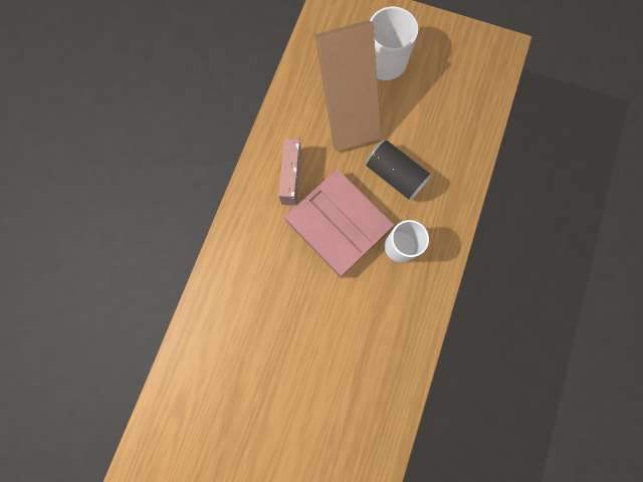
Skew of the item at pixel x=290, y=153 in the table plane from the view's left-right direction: 86 degrees
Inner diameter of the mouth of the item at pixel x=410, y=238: 6.2 cm
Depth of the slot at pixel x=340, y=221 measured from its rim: 0.6 cm
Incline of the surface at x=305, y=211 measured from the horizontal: 0 degrees
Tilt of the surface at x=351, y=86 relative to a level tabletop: 54 degrees
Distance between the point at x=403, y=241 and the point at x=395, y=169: 14.8 cm
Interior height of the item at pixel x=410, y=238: 8.5 cm
